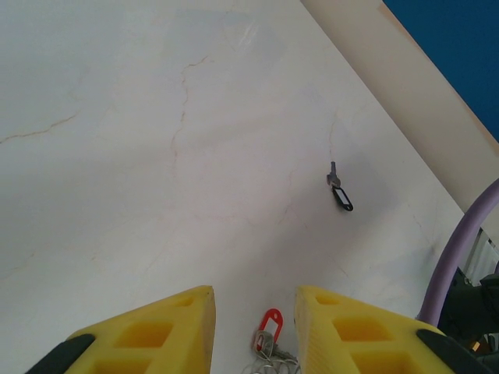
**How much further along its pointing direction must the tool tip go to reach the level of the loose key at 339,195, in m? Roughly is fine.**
Approximately 0.34 m

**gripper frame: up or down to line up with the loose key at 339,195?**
Down

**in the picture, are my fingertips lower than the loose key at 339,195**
Yes

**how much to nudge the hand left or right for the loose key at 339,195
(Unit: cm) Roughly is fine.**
Right by 13 cm

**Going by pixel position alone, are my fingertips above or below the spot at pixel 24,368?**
Above

